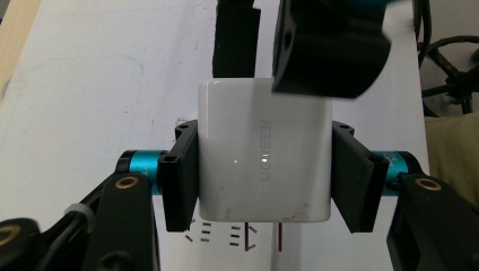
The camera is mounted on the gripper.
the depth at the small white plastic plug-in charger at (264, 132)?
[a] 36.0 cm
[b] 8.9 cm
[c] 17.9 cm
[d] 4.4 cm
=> b
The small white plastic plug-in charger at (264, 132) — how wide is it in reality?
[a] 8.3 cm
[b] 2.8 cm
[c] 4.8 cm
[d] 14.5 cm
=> c
